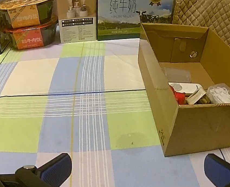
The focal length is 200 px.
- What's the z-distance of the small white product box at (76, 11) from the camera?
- Approximately 63.3 centimetres.
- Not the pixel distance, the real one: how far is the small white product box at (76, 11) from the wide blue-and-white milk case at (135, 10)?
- Approximately 19.8 centimetres.
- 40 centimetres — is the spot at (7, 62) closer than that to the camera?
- No.
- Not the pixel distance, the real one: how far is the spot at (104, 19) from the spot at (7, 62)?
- Approximately 35.9 centimetres.
